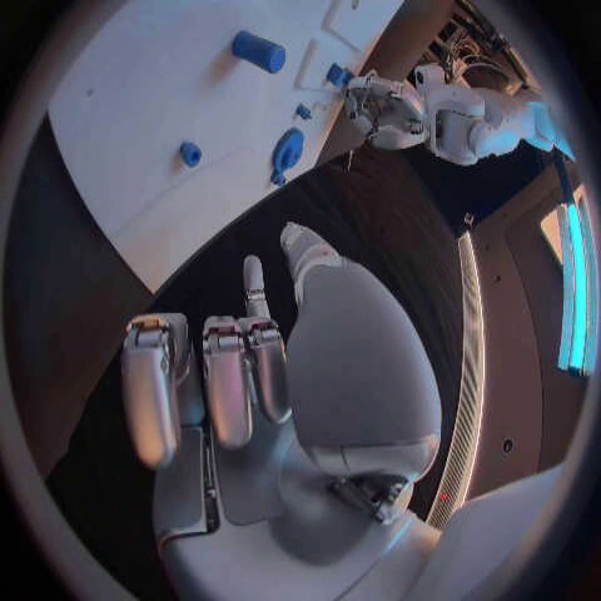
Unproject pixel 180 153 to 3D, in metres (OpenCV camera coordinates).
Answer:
(-0.092, -0.093, 0.095)

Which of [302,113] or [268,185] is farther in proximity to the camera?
[268,185]

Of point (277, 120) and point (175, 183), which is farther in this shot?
point (277, 120)

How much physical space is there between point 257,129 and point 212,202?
0.086m

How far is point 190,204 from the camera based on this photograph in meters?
0.146

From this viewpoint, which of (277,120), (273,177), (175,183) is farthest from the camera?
(273,177)

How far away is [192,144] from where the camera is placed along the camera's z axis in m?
0.094

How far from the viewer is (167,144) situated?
8.3 centimetres

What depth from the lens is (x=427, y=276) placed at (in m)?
1.211

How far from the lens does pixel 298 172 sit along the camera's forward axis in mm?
325

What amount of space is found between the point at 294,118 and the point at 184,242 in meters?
0.197

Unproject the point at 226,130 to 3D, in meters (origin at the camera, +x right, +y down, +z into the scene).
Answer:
(-0.067, -0.127, 0.120)

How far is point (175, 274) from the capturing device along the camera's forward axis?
0.192 metres

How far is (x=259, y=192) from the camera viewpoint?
254mm

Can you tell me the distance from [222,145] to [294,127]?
0.125 m

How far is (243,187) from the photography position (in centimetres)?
20.9

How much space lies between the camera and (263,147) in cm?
18.0

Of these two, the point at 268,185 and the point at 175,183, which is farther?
the point at 268,185

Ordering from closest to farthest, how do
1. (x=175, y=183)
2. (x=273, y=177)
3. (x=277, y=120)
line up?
1. (x=175, y=183)
2. (x=277, y=120)
3. (x=273, y=177)

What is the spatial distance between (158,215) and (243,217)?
0.540 ft

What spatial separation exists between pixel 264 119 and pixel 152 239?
0.157m

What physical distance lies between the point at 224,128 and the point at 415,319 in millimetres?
1308

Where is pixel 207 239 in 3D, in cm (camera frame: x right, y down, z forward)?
(-12.9, -6.8, 21.5)
